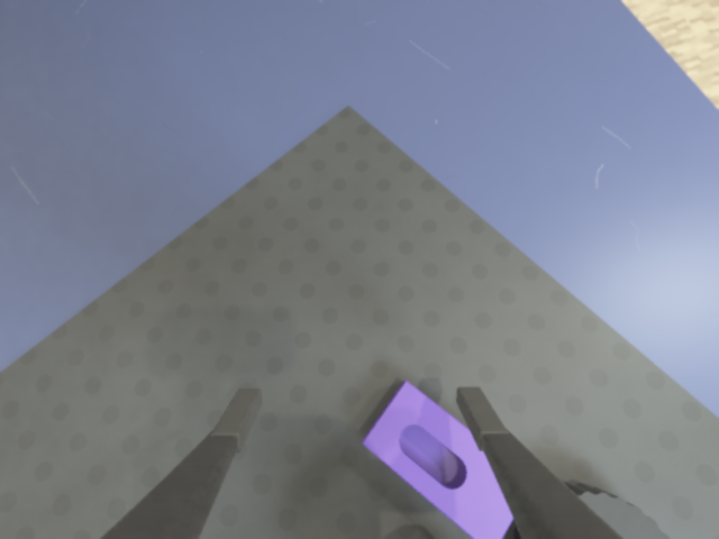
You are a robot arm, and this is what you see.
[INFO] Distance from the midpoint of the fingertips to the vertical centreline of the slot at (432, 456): 4.0cm
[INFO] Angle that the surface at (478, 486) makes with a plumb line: 90°
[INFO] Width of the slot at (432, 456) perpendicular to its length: 1.4cm
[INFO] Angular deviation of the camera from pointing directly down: 19°
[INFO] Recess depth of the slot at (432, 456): 0.8cm
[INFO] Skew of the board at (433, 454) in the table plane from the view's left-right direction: 38°
